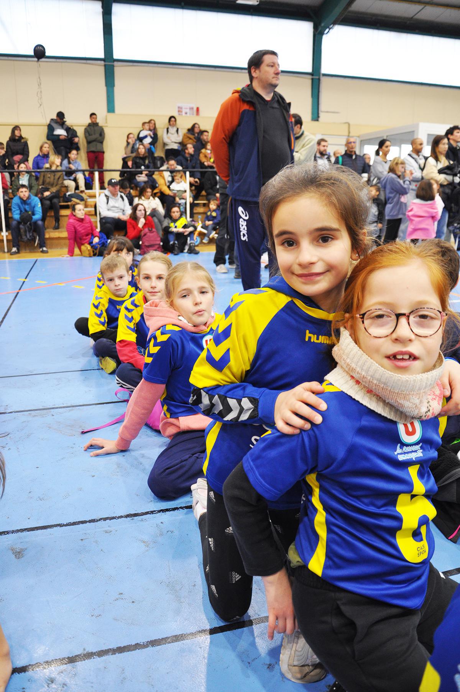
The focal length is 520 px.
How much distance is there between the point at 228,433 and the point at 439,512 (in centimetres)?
83

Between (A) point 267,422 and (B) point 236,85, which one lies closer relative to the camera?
(A) point 267,422

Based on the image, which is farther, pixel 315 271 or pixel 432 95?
pixel 432 95

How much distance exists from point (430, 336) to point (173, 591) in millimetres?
961

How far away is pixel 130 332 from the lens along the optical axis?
2.85 m

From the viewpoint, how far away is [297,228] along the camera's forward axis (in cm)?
101

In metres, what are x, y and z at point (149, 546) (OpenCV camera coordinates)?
(-0.24, 0.60, 1.55)

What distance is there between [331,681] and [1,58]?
14249mm

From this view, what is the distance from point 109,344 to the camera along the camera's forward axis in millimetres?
3123

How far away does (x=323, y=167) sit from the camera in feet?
3.54

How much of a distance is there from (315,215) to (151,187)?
32.3 ft

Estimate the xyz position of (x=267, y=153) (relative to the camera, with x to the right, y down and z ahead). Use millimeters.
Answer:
(241, -1228, 3324)

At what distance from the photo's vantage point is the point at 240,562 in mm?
1256

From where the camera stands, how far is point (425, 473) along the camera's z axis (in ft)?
3.09

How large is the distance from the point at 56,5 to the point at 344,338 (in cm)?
1401

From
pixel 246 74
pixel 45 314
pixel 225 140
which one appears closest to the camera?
pixel 225 140

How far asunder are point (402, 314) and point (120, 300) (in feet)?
9.00

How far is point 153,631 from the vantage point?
1.23 m

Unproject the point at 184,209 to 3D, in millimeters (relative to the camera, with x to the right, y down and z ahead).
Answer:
(-861, -2617, 9977)

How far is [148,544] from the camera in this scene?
1.56 meters

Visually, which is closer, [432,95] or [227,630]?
[227,630]

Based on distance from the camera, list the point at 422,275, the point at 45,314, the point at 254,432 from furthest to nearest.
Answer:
the point at 45,314
the point at 254,432
the point at 422,275

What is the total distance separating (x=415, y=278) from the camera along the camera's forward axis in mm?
877
